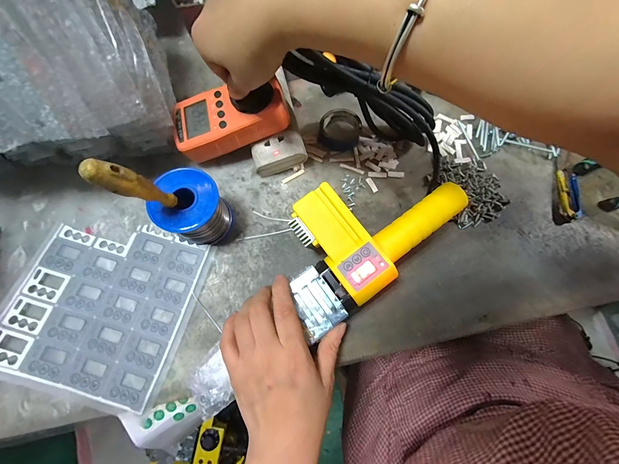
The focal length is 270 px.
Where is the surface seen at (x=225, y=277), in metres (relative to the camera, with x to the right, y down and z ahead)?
(-0.092, 0.050, 0.294)

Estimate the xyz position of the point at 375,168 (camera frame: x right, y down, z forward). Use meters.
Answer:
(0.083, -0.080, 0.336)

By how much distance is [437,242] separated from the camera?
1.024ft

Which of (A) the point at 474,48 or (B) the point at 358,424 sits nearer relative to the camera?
(A) the point at 474,48

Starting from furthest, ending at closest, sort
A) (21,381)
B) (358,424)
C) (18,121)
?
(358,424)
(21,381)
(18,121)

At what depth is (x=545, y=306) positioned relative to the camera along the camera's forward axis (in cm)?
29.2

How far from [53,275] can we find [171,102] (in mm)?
233

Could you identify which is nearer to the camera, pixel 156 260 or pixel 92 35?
pixel 92 35

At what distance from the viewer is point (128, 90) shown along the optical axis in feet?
0.79

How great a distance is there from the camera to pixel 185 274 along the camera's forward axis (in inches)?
11.44

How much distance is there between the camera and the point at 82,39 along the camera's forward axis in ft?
0.70

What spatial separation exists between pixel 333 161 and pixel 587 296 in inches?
12.81

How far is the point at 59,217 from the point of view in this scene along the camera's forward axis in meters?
0.30

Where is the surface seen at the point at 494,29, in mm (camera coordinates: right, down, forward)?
(85, -93, 123)

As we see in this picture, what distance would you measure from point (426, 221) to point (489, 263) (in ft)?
0.37

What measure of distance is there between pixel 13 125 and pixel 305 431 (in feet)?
1.08

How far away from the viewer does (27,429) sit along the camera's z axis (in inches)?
9.70

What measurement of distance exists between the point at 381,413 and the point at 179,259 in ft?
1.13

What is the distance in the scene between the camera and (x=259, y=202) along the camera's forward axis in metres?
0.32

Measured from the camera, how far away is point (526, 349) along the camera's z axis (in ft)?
1.30

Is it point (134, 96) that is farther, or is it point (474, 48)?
point (134, 96)

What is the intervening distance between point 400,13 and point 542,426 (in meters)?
0.29

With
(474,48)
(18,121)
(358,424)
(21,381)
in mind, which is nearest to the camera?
(474,48)
